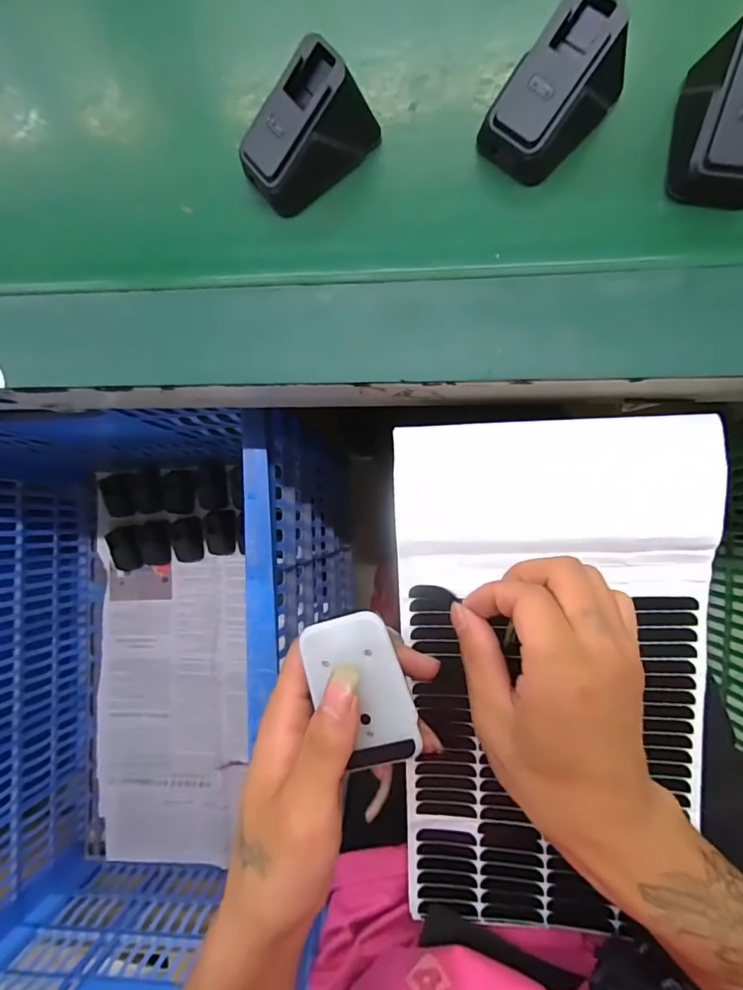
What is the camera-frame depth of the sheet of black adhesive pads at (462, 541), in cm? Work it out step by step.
Edges: (557, 419), (557, 929)
Actual size across the line of sight ≈ 28.8 cm
Size in the image = 929 - 419 = 510 px
Focal length ≈ 480 px
Depth = focal length · actual size / size in the image = 480 · 28.8 / 510 = 27.1 cm
